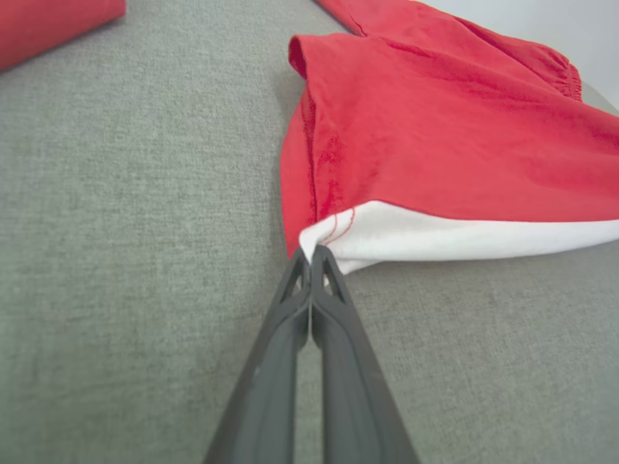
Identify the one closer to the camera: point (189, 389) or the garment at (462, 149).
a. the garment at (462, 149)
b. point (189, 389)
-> b
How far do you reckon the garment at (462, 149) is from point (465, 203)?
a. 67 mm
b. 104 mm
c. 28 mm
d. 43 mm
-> d
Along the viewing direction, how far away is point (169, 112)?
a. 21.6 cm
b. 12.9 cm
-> b
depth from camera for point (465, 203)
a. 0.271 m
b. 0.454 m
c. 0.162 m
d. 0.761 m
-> c
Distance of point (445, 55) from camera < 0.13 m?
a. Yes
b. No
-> b
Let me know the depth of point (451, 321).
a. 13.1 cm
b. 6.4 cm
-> a
